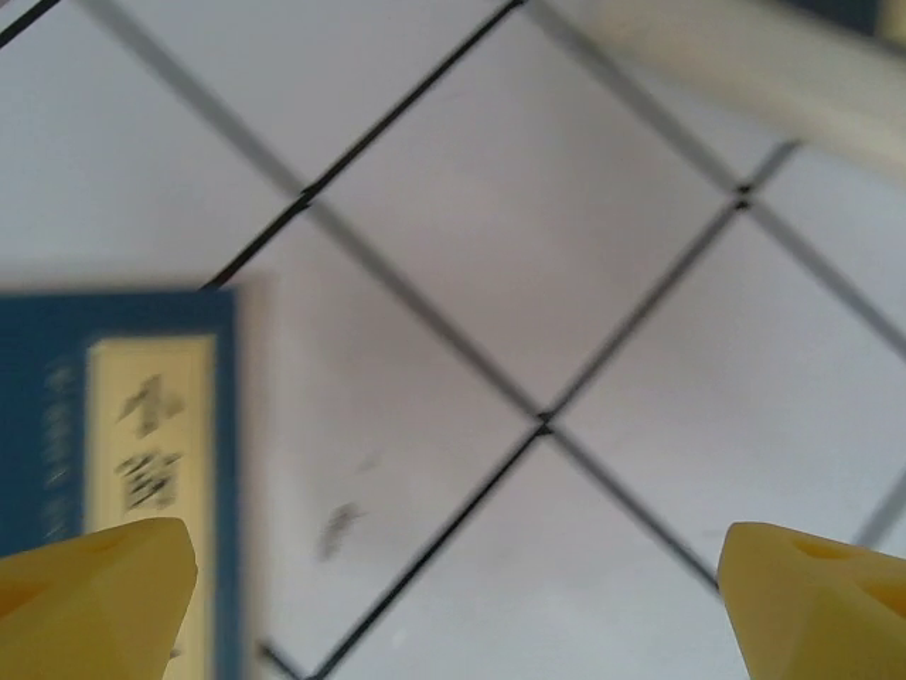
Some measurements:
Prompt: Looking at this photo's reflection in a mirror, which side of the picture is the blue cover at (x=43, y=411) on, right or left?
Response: Right.

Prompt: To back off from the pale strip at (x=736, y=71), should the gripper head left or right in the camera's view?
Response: Left.

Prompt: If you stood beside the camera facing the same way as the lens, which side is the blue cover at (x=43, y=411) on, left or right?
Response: Left.

